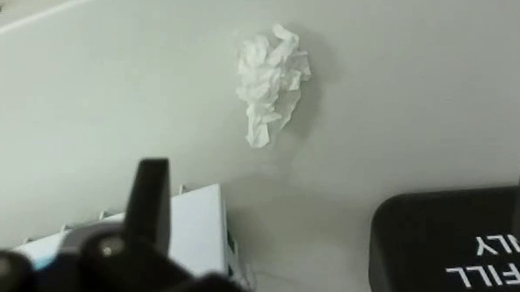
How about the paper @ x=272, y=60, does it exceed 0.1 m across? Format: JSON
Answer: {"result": false}
